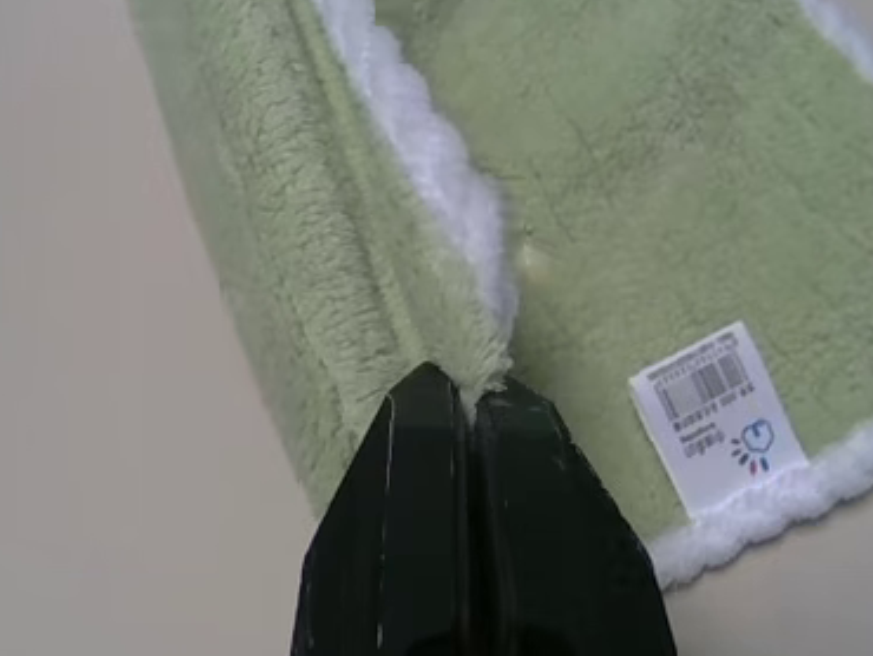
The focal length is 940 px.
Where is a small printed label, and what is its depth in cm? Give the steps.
Location: (720, 416)
Edges: (683, 351), (747, 488)
Size in pixels = √((747 − 683)² + (488 − 351)²) = 151 px
Actual size ≈ 2.7 cm
Distance from the camera = focal length × actual size / size in pixels = 940 × 2.7 / 151 = 16.8 cm
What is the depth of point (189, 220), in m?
0.20
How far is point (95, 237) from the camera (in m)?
0.20
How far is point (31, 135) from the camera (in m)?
0.21
